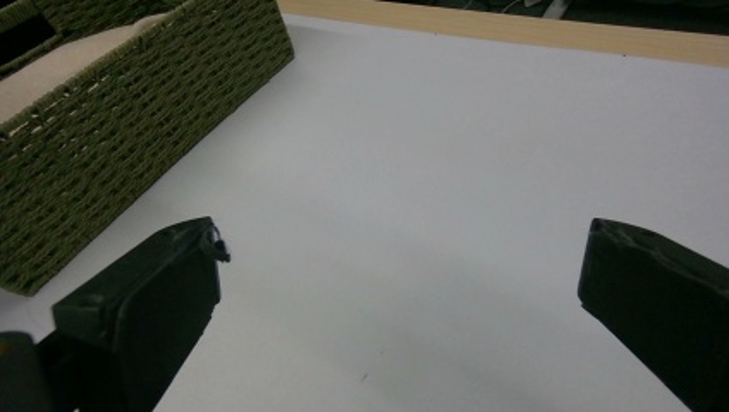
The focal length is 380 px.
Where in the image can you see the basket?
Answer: [129, 112]
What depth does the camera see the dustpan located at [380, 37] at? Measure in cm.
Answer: The camera can't see the dustpan from here.
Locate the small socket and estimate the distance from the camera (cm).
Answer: This photo doesn't show any small socket.
